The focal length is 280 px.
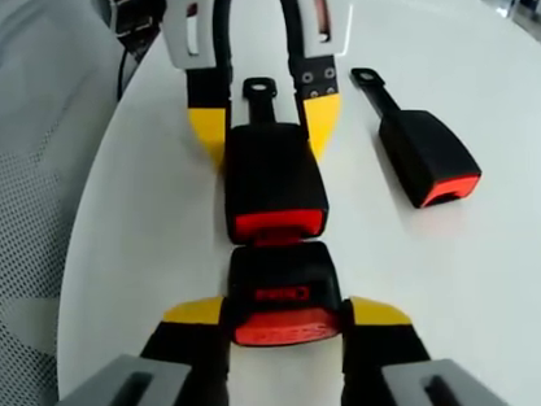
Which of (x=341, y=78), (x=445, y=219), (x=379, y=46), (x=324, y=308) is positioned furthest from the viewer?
(x=379, y=46)

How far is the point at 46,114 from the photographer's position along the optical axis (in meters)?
0.155

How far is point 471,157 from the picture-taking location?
14.1 centimetres

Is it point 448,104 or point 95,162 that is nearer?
point 95,162

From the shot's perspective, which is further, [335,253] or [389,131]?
[389,131]

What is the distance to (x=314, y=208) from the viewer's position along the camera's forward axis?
127 mm

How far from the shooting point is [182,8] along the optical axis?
10.1cm

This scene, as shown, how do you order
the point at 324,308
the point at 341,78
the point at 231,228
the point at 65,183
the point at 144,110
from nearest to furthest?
the point at 324,308, the point at 231,228, the point at 65,183, the point at 144,110, the point at 341,78

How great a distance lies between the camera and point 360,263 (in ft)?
0.461

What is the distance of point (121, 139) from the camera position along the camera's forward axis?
0.191m

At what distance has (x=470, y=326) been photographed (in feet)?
0.377

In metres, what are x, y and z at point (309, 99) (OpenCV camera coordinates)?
(0.021, -0.056, 0.141)

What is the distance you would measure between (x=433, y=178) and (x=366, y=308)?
0.280 feet

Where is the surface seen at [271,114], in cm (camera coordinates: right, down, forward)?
(0.1, -6.3, 19.0)

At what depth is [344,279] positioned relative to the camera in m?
0.136

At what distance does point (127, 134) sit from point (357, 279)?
0.637 feet

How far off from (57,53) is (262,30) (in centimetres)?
23.8

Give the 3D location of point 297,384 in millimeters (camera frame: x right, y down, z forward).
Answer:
(12, 86, 108)

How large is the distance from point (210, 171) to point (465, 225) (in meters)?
0.174

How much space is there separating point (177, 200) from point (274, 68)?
0.527 ft

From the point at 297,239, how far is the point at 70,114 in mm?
212

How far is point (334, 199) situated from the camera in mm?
162

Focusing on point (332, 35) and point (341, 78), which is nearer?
point (332, 35)
